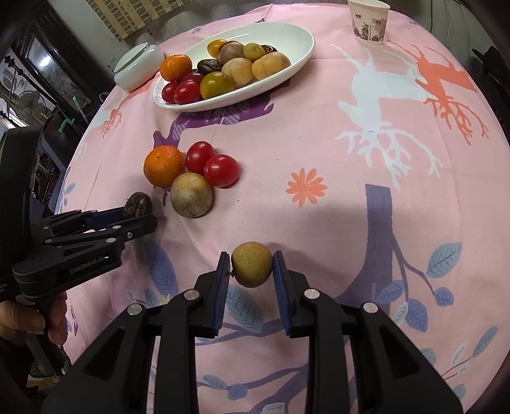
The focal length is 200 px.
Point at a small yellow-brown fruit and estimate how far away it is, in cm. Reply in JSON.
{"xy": [251, 264], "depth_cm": 11.3}
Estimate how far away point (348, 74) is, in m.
0.182
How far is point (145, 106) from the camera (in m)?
0.289
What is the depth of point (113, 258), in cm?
10.1
